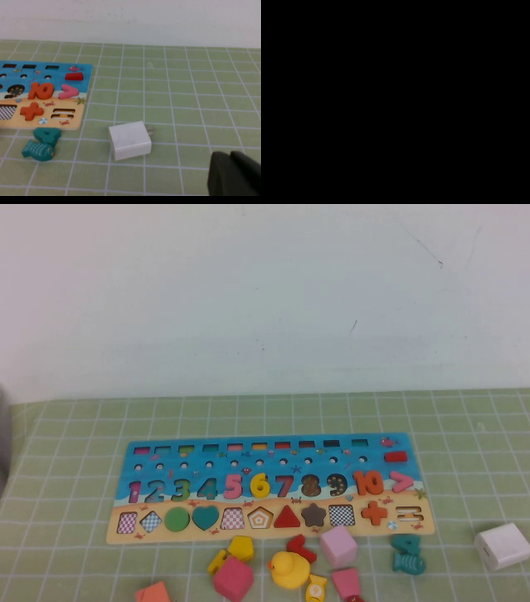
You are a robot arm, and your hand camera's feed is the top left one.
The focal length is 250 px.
1. How wide is the white charger at (x=129, y=140), for grasping purposes? I need it in millimeters.
56 mm
2. What's the camera's distance to the white charger at (x=129, y=140)? I need it in millimeters.
348 mm
